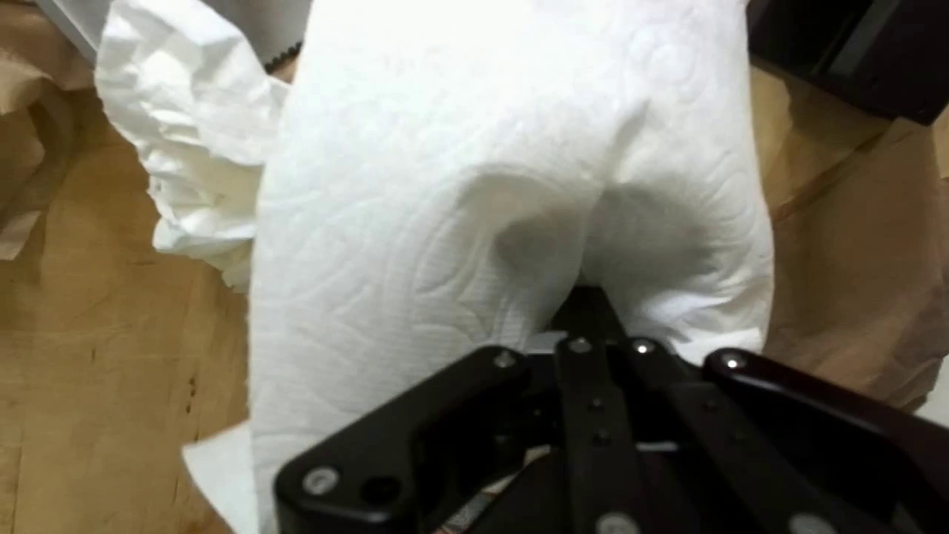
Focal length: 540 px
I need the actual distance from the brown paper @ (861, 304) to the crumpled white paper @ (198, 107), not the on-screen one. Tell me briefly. Close to 34.2 centimeters.
